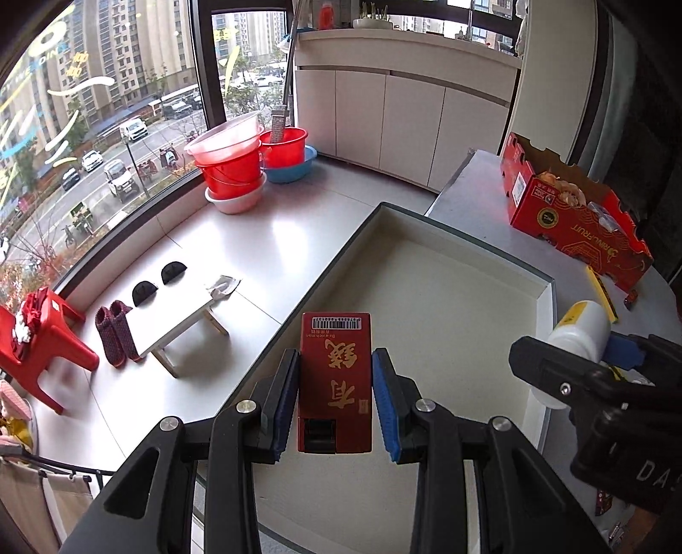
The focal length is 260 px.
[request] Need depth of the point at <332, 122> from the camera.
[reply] roughly 49.6 inches
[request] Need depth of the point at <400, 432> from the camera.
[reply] roughly 2.7 inches
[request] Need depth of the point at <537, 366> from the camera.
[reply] roughly 3.2 inches
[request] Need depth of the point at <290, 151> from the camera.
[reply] roughly 48.5 inches
